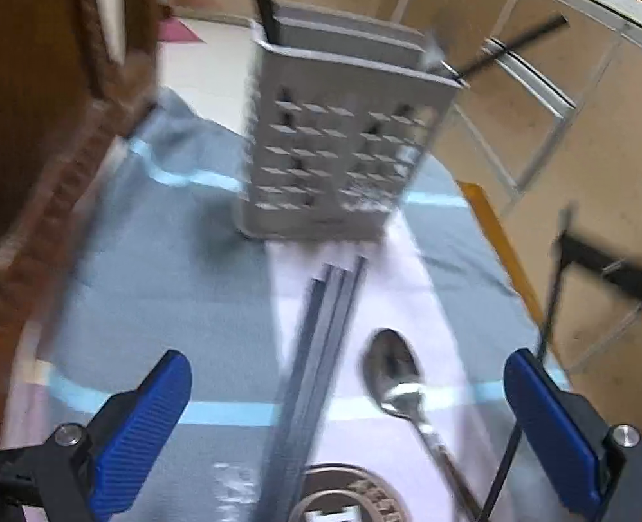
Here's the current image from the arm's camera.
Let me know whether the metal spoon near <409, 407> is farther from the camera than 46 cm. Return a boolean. False
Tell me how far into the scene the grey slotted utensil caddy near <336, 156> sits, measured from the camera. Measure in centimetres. About 26.8 cm.
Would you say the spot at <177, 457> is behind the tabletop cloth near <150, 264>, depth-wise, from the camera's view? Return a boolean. False
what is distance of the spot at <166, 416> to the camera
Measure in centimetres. About 9.6 cm.
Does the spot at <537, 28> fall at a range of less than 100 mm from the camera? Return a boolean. False
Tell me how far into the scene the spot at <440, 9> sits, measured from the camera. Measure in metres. About 1.176 m.
